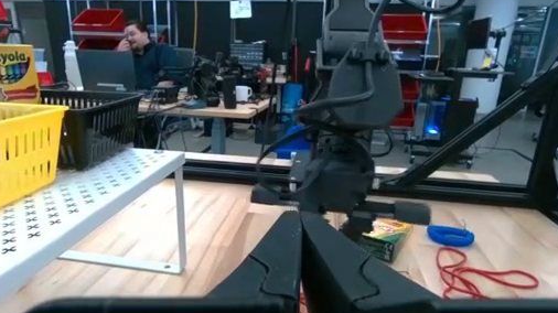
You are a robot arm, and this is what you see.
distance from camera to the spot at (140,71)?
241.2 centimetres.

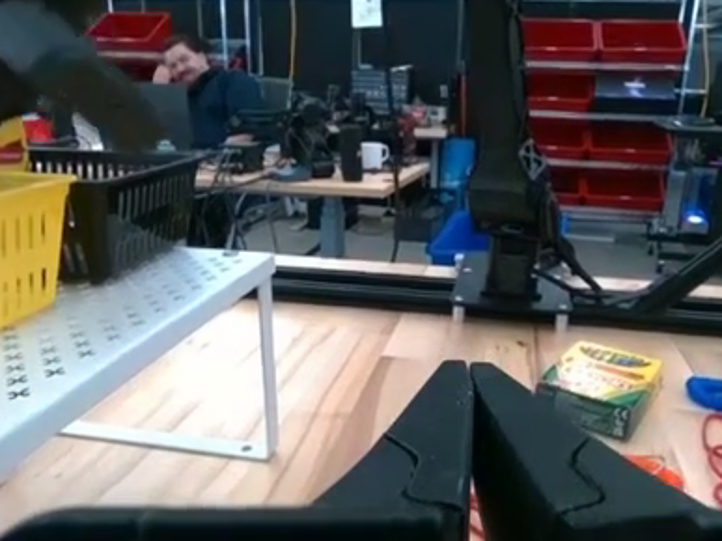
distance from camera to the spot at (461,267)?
71.4 centimetres.

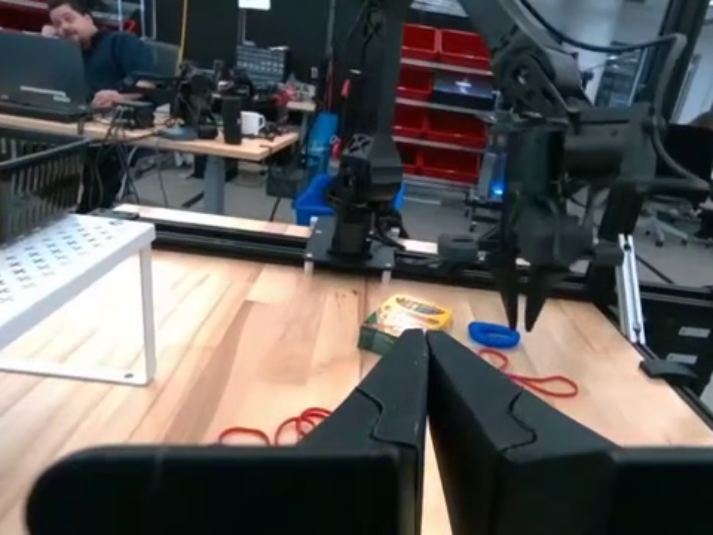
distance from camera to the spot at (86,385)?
39.8 centimetres.

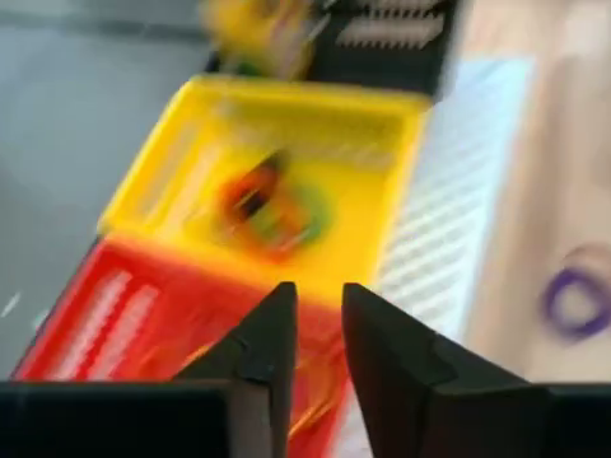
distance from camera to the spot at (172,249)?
20.8 centimetres.

